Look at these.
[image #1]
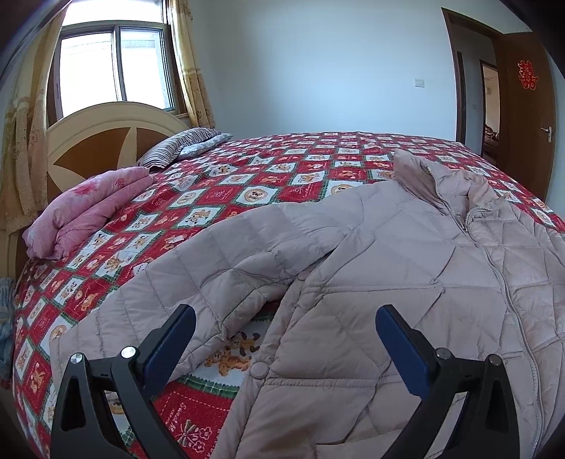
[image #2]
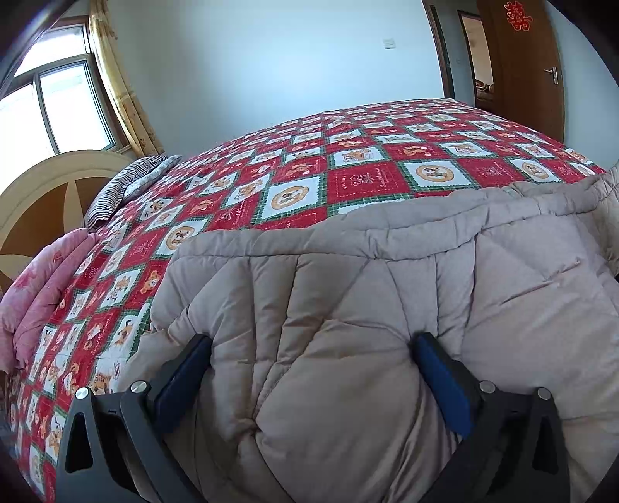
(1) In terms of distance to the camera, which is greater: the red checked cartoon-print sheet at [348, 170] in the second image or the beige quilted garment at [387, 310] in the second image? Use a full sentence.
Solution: Given the red checked cartoon-print sheet at [348, 170] in the second image and the beige quilted garment at [387, 310] in the second image, the farther one from the lens is the red checked cartoon-print sheet.
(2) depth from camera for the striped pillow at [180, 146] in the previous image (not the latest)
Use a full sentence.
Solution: The estimated depth of the striped pillow at [180, 146] in the previous image (not the latest) from the camera is 108.4 cm.
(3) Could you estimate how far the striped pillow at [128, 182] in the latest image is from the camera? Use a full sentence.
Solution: Seen from the camera, the striped pillow at [128, 182] in the latest image lies at a depth of 87.9 cm.
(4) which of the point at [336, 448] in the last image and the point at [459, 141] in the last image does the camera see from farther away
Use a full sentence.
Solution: Of the two, the point at [336, 448] in the last image and the point at [459, 141] in the last image, the farther is the point at [459, 141] in the last image.
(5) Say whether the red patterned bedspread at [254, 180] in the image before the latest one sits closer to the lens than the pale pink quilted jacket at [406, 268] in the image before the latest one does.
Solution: nope
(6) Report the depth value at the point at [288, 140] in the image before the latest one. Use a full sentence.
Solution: The distance between the lens and the point at [288, 140] in the image before the latest one is 102.2 cm.
